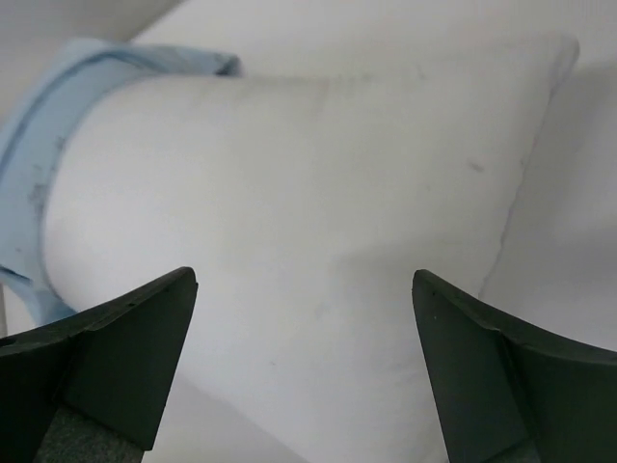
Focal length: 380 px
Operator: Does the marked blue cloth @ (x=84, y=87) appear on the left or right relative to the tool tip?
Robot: left
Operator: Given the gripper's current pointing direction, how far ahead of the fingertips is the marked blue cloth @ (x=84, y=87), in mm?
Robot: approximately 274mm
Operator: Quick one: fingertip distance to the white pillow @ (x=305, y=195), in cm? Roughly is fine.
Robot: approximately 11cm
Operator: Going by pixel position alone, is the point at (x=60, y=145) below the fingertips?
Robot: no
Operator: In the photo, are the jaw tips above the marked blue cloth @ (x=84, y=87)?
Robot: no
